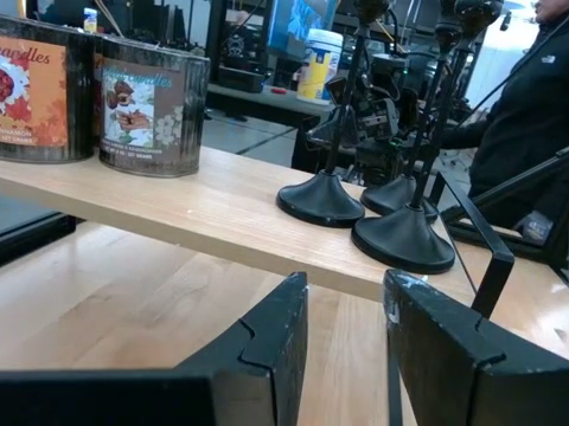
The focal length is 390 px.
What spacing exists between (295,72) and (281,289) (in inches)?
51.83

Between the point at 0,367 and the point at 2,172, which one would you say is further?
the point at 0,367

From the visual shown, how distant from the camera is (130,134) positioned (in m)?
0.275

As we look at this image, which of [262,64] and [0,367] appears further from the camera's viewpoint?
[262,64]

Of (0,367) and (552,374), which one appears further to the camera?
(0,367)

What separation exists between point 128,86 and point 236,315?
0.762 ft

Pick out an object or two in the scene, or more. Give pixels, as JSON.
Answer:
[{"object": "person", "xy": [542, 107]}]

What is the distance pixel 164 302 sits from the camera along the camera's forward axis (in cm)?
38.7

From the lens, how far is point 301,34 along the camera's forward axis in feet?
3.869

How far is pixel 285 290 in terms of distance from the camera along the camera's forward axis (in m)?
0.091

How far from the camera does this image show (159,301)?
38.8cm

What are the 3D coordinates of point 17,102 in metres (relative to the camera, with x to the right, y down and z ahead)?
(-0.168, -0.070, 0.250)

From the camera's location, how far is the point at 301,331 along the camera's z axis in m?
0.085

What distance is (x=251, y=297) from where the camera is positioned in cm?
42.2

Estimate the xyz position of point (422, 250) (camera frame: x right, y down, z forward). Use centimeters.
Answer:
(8.3, 2.2, 22.5)

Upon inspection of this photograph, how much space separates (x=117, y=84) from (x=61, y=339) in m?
0.209

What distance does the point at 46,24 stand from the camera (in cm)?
24.7

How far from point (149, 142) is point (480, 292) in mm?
232
